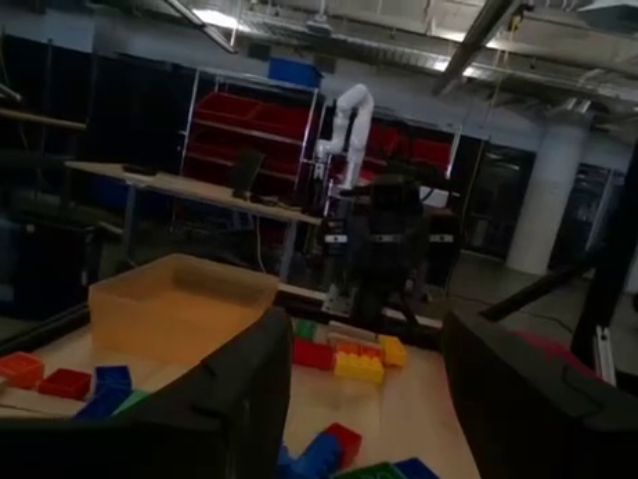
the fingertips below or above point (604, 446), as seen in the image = Above.
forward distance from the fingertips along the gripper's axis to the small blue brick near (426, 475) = 8.0in.
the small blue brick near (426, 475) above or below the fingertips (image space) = Below.
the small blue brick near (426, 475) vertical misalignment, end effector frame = 10.2in down.
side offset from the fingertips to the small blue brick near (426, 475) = 2.8in to the right.
